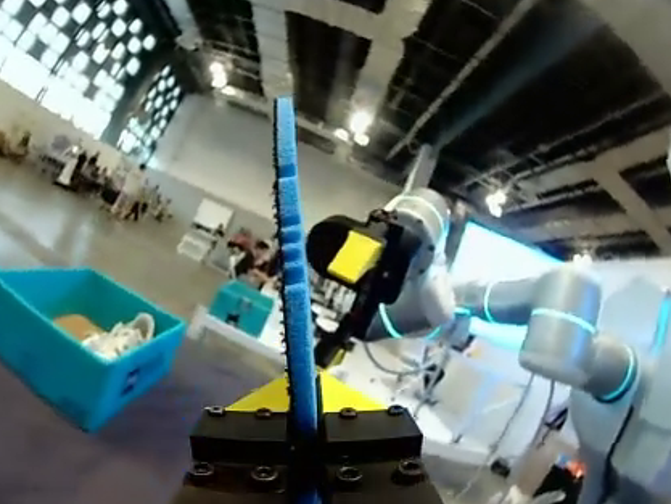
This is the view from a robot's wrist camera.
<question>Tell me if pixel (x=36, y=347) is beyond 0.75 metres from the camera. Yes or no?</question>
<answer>No.</answer>
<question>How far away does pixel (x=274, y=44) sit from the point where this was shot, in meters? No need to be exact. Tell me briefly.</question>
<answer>That's 6.1 metres.</answer>
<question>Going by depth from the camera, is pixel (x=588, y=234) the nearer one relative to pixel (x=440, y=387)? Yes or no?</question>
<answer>No.</answer>
